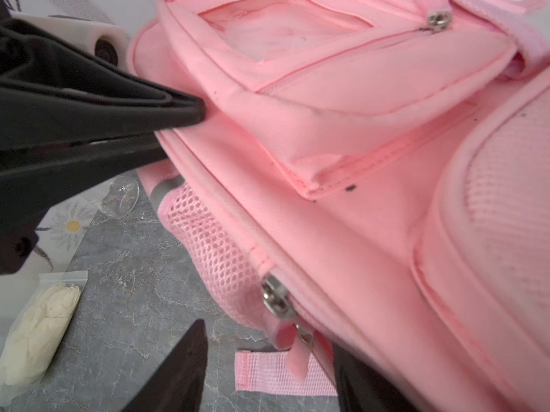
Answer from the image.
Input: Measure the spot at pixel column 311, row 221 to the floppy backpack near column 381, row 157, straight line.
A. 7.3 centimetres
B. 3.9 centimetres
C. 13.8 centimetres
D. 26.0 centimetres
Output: B
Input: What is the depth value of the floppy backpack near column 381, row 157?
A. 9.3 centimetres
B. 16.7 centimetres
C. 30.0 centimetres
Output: A
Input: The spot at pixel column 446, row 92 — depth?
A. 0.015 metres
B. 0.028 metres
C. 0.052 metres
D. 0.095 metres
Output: D
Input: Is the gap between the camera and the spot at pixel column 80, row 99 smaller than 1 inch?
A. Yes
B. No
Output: B
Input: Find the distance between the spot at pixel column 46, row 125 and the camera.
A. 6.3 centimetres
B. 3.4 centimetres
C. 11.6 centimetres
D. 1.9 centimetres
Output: A
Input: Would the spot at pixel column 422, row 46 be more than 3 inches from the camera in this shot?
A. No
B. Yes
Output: B
